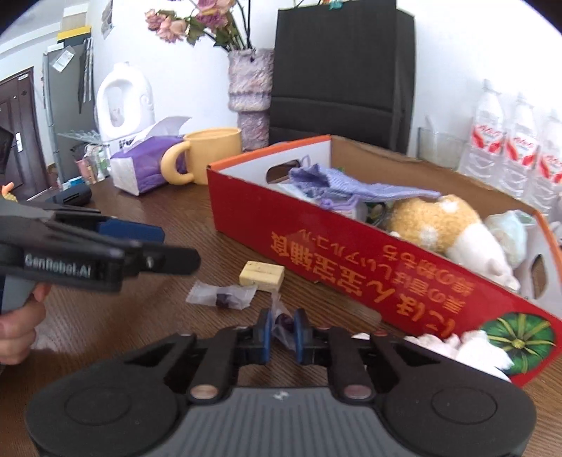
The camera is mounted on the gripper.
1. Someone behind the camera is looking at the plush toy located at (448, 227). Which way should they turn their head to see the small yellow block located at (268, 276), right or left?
left
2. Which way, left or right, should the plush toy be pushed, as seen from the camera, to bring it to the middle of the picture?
left
